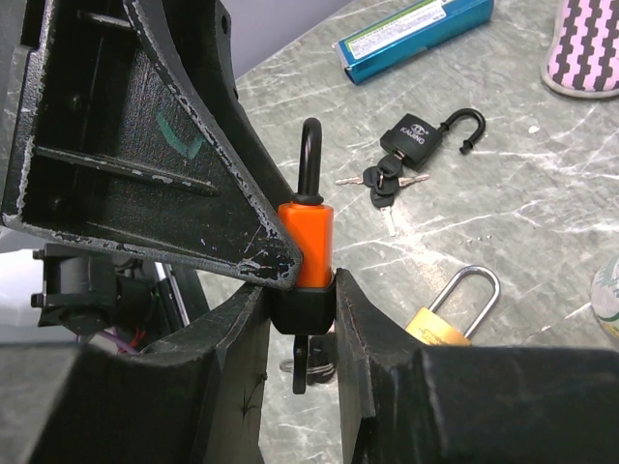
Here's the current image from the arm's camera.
depth reading for the blue box located at (428,23): 0.462 meters
the blue box located at (428,23) left/right of gripper: Right
fingertip plane to the black padlock located at (413,139): 0.274 meters
distance from fingertips to the key located at (381,202): 0.307 meters
the black padlock located at (413,139) side relative to gripper (left/right): Right
